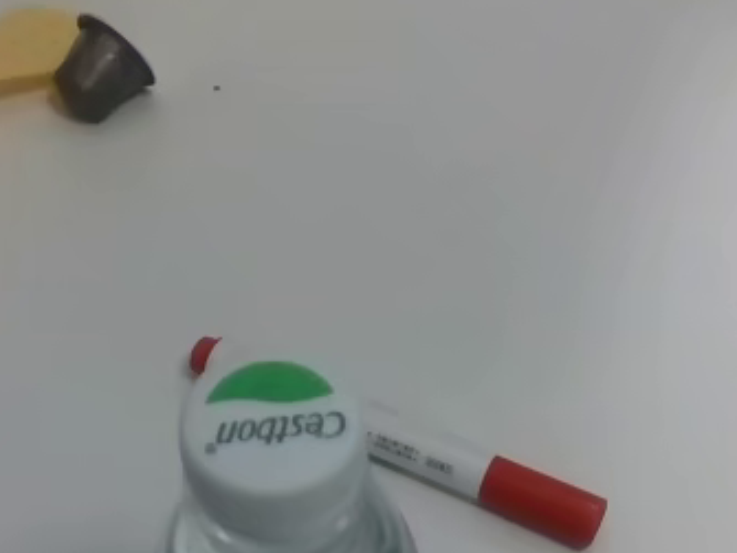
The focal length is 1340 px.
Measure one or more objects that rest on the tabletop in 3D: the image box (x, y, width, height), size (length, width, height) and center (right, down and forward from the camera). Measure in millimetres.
small dark gray cup: [53, 13, 101, 110], [28, 25, 34], [-100, -72, 520] mm

